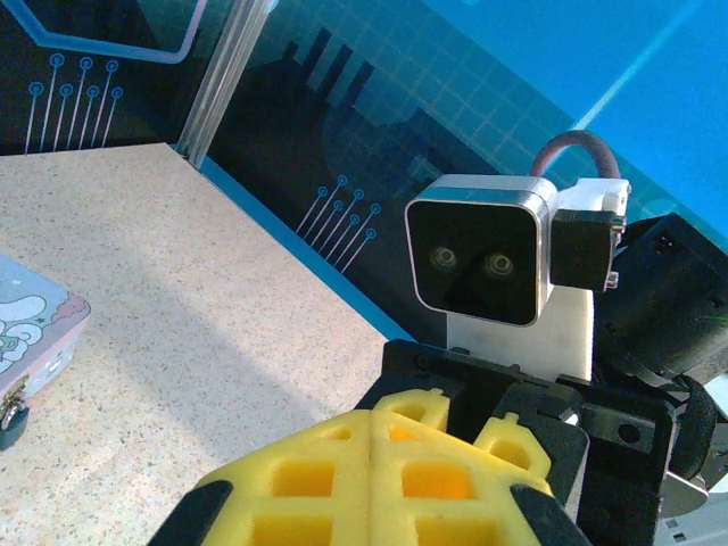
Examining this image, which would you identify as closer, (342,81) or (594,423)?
(594,423)

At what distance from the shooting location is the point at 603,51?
0.54 metres

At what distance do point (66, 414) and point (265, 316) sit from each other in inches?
10.24

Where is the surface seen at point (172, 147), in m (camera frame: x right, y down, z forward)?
(-0.344, -0.225, 0.791)

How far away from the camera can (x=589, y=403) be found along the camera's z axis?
0.14m

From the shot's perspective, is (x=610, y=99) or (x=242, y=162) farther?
(x=242, y=162)

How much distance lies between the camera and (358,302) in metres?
0.77

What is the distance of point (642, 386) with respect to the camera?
19.1 cm

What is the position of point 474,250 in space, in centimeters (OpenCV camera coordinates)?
(3.3, -0.6, 13.1)

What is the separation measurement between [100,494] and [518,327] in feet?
1.21

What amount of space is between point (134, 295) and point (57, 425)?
0.17m

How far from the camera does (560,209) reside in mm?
126

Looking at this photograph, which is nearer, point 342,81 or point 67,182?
point 67,182

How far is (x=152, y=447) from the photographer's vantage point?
1.293 ft

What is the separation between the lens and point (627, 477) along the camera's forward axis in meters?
0.13

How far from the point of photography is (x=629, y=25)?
1.724ft

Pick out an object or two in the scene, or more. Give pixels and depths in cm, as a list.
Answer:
- lavender tin (34, 320): 34.0 cm

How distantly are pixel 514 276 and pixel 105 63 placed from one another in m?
0.66
